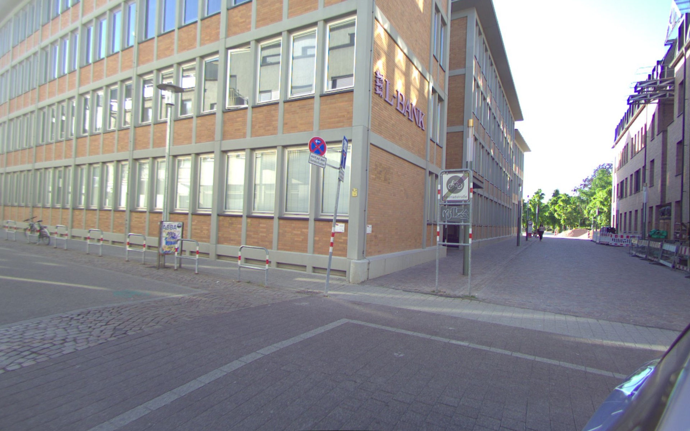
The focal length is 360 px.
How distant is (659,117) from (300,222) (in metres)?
34.9

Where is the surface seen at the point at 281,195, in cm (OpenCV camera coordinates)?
(-168, -44, 1022)

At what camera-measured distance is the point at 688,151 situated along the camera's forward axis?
21652mm

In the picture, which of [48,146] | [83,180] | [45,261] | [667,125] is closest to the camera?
[45,261]

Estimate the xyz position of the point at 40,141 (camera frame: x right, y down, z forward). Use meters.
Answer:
(-16.53, -3.69, 19.63)

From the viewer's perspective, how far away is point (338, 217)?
9.25 m

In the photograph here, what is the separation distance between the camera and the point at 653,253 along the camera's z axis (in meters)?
18.6

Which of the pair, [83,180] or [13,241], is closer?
[13,241]

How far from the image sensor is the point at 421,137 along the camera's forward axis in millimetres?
12953

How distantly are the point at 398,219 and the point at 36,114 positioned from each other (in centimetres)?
2094

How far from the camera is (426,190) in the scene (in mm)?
13539

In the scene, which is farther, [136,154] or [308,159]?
[136,154]

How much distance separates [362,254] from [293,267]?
2169 mm

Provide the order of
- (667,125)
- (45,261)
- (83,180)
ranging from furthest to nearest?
(667,125), (83,180), (45,261)

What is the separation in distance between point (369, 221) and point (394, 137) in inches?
112

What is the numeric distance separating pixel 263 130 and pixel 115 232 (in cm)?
859

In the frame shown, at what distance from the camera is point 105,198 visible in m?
15.4

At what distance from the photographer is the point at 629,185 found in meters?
40.1

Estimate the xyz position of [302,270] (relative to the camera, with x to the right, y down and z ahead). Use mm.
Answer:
(-1015, 1544, 9639)

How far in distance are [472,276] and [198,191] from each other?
359 inches

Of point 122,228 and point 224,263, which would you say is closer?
point 224,263

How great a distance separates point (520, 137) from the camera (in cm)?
4755

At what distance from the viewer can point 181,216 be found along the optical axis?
40.7 feet
